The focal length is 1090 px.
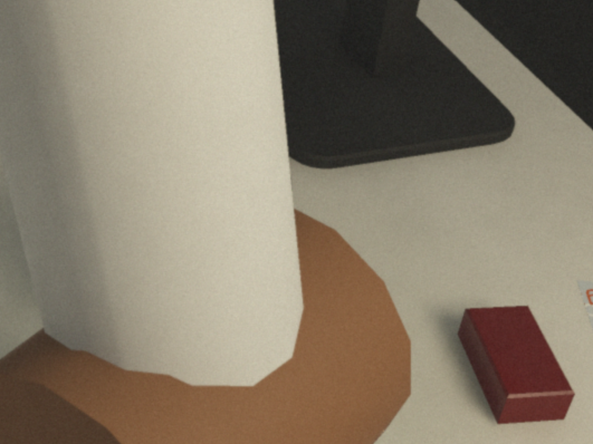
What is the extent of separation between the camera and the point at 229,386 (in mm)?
322

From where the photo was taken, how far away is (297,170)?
27.11 inches

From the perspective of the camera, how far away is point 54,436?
1.034 ft

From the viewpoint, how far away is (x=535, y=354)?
551mm

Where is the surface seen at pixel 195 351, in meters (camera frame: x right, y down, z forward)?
(-0.029, 0.038, 0.311)

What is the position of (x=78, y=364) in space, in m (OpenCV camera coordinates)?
(-0.063, 0.041, 0.312)

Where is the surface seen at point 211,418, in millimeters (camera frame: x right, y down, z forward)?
(-25, 57, 313)

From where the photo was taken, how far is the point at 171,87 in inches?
10.72

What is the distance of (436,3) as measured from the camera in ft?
2.939

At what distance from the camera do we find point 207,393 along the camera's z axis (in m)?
0.317

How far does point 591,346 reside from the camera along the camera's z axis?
59.3cm

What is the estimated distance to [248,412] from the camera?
1.052ft
